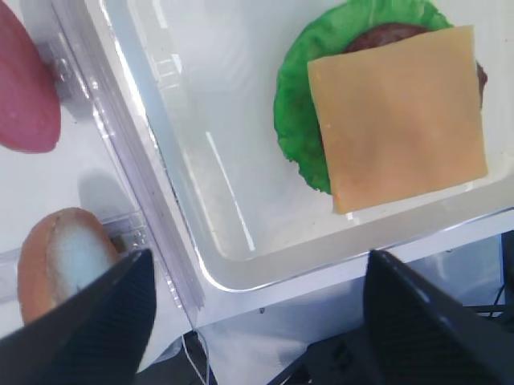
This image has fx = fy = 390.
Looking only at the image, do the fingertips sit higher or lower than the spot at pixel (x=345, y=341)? higher
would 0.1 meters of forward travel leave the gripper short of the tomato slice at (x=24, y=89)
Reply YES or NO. NO
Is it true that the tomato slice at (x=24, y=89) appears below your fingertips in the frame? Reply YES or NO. NO
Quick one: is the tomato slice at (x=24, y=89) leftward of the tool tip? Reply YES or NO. YES
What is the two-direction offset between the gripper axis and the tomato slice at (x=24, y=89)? left by 0.105 meters, up by 0.041 meters
